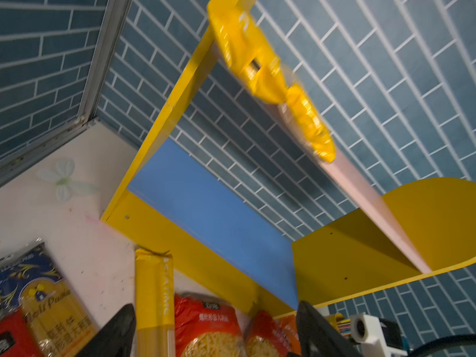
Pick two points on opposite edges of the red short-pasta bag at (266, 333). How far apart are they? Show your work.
Real size ≈ 9.7 cm
Edge pixels: (248, 333), (284, 333)
Size in pixels = 284 - 248 = 36 px
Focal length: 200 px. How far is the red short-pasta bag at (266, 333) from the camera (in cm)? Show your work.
Distance = focal length × real size / size in pixels = 200 × 9.7 / 36 = 53.9 cm
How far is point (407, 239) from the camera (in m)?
0.389
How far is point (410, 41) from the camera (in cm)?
40.4
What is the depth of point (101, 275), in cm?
39.7
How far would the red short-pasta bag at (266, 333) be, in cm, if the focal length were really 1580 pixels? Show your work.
Distance = focal length × real size / size in pixels = 1580 × 9.7 / 36 = 425.7 cm
